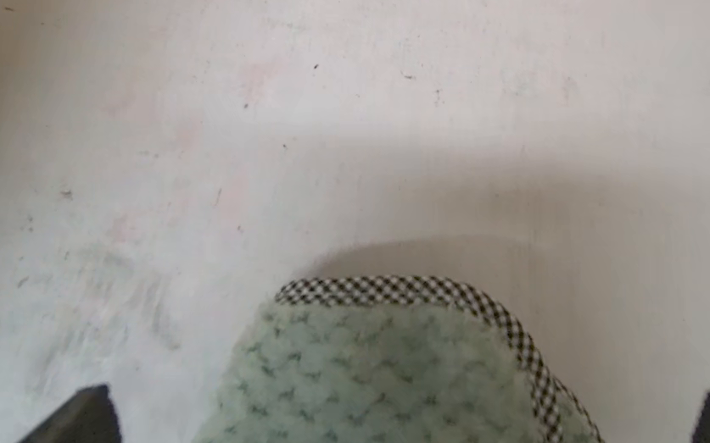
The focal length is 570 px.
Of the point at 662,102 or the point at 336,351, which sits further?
the point at 662,102

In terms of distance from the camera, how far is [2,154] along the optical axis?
0.681 feet

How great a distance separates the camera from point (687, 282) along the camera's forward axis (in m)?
0.186

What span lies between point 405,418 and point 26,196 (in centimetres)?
14.3

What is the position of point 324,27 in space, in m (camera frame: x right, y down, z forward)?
(-0.011, -0.071, 0.215)

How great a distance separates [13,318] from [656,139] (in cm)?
22.2

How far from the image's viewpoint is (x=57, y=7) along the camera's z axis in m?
0.222

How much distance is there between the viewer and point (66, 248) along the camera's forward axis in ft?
0.652

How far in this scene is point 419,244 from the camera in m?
0.193

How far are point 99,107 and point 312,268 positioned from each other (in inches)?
3.78

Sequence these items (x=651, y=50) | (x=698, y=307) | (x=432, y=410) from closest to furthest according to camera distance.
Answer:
(x=432, y=410) → (x=698, y=307) → (x=651, y=50)

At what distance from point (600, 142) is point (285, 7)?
0.425 ft

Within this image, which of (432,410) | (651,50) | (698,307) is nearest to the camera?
(432,410)

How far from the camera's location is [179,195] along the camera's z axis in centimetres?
20.1

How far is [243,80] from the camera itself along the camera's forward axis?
211mm

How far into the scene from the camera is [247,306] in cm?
19.2

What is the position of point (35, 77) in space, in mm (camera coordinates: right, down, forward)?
(-117, -51, 215)

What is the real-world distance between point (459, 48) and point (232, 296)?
0.380 feet

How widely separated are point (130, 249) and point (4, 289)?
3.9cm

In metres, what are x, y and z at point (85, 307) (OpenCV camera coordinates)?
(-0.083, 0.023, 0.194)

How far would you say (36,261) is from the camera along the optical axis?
0.651 feet

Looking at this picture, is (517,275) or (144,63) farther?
(144,63)

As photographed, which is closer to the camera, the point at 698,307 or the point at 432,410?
the point at 432,410
